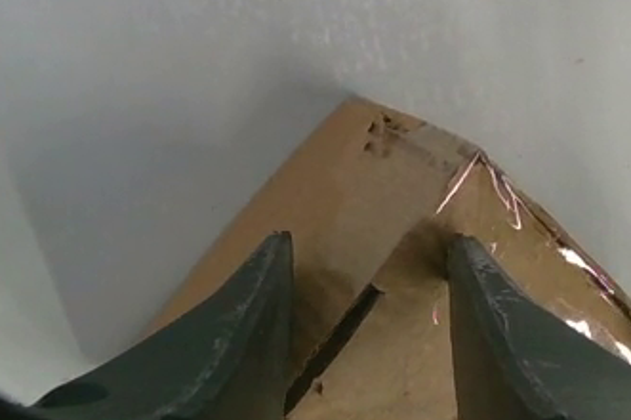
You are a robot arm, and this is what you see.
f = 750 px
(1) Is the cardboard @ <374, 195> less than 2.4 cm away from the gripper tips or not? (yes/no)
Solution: yes
